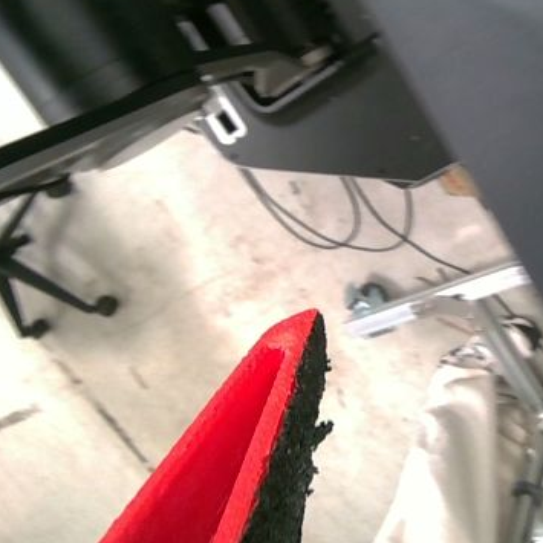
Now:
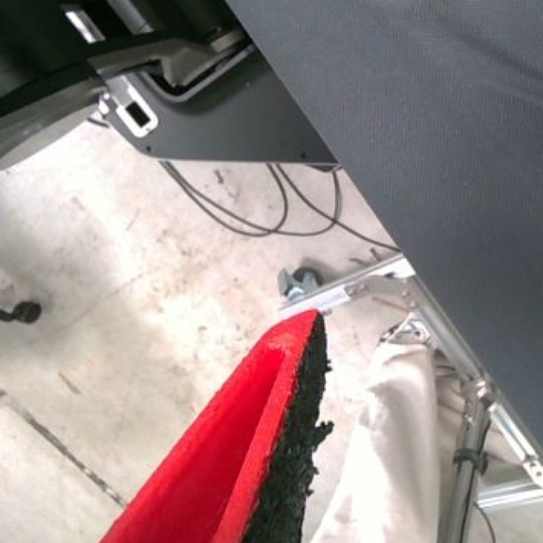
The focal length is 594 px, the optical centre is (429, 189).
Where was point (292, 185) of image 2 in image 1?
[365, 200]
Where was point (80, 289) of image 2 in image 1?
[155, 288]
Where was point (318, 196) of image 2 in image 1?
[390, 212]
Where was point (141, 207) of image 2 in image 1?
[218, 212]
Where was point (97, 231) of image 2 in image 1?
[175, 233]
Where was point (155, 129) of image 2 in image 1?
[242, 137]
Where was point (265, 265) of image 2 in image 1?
[332, 277]
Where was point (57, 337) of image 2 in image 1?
[131, 332]
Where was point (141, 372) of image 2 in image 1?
[205, 373]
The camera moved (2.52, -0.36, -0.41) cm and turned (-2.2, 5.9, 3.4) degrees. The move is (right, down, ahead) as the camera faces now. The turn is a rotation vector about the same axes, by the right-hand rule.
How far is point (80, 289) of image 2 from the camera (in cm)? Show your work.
Match in image 1: (155, 288)
Lens distortion: too large to triangulate
Depth ≈ 165.2 cm
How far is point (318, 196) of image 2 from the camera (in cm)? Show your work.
Match in image 1: (390, 212)
Lens distortion: small
Without the rotation = (390, 212) rotated by (2.2, -5.9, -3.4) degrees = (329, 193)
Shift in x = 329 - 318 = 11 px
Pixels from centre = 329 - 429 = -100 px
Depth = (focal length * move right - pixels from centre * move ahead) / shift = (594 * 2.52 - (-100) * (-0.41)) / 11 = (1496.88 - 41) / 11 = 1455.88 / 11 = 132.4 cm
